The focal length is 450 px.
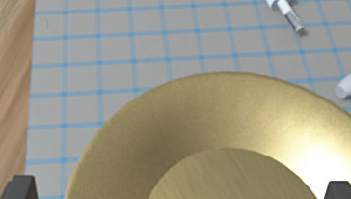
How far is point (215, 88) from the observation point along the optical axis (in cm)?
23.8

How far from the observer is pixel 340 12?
11.66 inches

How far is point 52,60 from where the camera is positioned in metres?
0.262

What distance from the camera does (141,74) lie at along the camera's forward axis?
0.858 feet

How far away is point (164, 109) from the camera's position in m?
0.231
